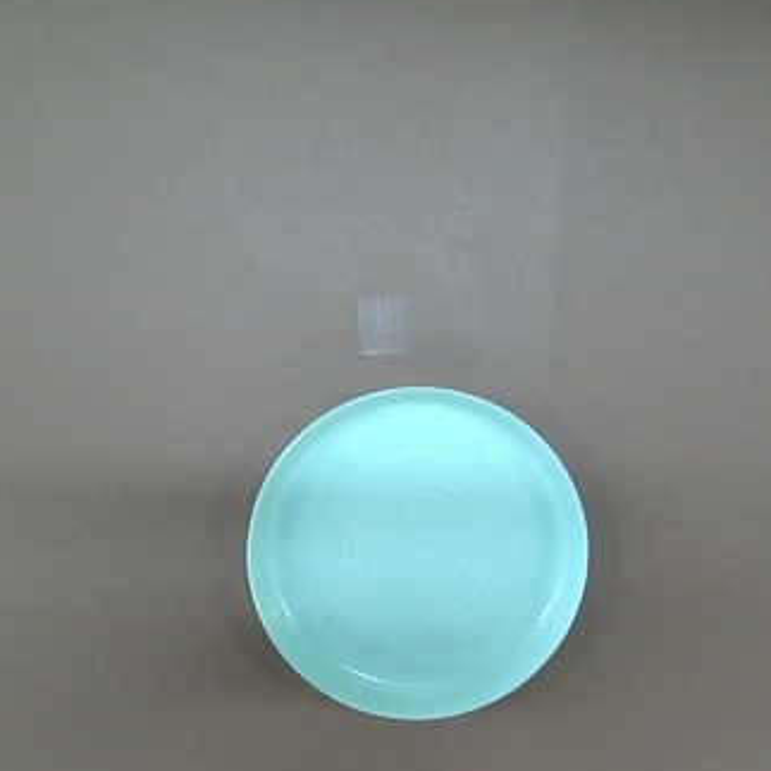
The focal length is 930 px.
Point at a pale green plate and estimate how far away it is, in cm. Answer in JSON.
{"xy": [416, 554], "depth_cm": 51.8}
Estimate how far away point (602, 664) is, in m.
0.53
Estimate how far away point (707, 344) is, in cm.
49.8
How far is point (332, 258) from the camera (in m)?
0.49
